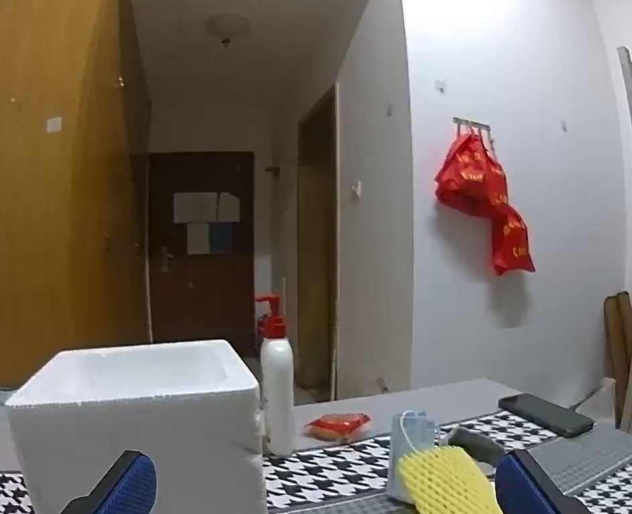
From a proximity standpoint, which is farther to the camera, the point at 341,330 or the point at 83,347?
the point at 341,330

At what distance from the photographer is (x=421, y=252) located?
5.160 feet

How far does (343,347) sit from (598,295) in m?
1.530

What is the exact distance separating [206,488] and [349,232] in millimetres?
1982

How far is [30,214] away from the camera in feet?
4.074

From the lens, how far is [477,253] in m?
1.654

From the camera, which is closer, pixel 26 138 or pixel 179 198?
pixel 26 138

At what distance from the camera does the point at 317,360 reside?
3049 millimetres

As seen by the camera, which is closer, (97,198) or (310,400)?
(97,198)

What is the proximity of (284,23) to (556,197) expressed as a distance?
6.576ft

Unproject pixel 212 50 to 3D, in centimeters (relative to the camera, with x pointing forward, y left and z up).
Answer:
(282.4, 78.5, 162.0)

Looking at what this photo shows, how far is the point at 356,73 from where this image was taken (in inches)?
81.87

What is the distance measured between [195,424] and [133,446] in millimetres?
45

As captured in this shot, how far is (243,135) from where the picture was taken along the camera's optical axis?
13.206 ft

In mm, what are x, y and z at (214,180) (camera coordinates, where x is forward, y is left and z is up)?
(3948, 988, 779)

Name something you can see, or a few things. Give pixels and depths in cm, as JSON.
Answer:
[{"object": "small red-orange packet", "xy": [337, 426], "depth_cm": 51.5}, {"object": "open white polystyrene foam box", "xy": [199, 469], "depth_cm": 24.1}]

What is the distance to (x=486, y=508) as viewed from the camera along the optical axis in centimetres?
26.0

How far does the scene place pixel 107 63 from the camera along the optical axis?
64.38 inches
